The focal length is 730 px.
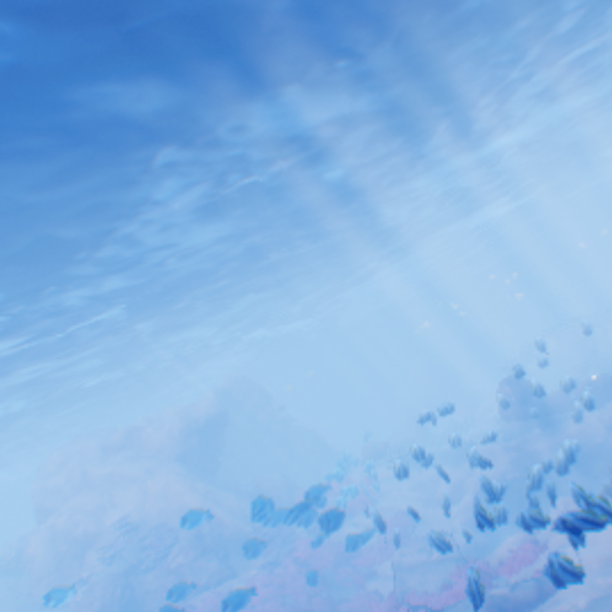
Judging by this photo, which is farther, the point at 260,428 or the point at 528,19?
the point at 260,428

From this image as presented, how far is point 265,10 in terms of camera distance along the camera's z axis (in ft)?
45.9

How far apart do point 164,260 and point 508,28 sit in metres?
14.0

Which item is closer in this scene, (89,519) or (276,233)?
(276,233)

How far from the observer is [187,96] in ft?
52.5

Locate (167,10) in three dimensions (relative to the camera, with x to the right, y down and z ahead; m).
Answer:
(-2.18, -4.94, 12.85)

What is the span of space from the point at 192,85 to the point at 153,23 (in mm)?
2580

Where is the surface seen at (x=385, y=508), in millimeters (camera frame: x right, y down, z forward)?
(3475, 8409, 29953)

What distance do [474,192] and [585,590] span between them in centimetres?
2915

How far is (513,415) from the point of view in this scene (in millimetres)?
27561

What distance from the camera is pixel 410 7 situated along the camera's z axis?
53.0ft

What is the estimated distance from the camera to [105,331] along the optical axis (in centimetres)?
3300

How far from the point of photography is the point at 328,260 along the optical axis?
40.1 m

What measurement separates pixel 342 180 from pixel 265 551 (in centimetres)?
1376

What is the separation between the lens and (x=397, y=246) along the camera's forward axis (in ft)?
151

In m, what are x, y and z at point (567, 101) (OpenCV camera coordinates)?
(11.31, -8.80, 29.85)

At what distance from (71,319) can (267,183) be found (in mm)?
10083

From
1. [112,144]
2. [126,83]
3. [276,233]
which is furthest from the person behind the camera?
[276,233]

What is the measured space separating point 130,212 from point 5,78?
8132 millimetres

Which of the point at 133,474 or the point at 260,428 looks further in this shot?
the point at 260,428

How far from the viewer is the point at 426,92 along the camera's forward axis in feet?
71.0

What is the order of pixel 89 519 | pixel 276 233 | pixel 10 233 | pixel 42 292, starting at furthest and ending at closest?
pixel 89 519 > pixel 276 233 > pixel 42 292 > pixel 10 233

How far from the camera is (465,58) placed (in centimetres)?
2033
